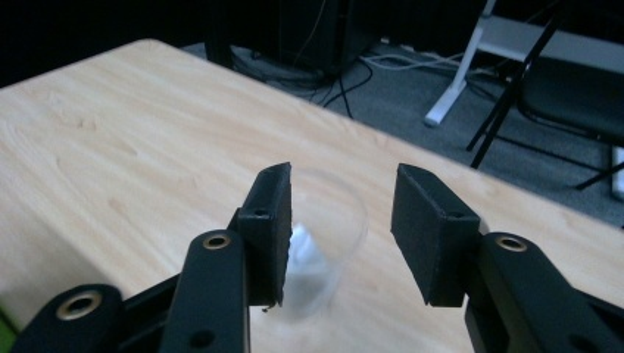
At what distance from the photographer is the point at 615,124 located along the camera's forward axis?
2.505 ft

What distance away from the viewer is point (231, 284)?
5.7cm

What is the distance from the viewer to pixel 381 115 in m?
1.508

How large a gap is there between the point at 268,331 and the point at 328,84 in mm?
1575

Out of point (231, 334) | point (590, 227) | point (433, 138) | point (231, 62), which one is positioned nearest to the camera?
point (231, 334)

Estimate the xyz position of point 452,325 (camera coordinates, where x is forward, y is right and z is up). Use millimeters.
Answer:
(233, 103, -110)

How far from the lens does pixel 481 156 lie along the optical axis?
100.2 cm

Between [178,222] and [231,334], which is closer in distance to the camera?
[231,334]

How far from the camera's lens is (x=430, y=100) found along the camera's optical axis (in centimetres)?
163.0

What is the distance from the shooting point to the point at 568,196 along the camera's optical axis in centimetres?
119.3

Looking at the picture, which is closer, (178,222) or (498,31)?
(178,222)

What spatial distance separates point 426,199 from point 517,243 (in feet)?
0.071

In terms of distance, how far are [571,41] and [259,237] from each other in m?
1.768

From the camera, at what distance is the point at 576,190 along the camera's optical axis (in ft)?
4.003

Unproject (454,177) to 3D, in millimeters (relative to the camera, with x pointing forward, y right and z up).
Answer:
(346, 154, -1)

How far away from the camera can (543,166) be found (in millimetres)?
1304
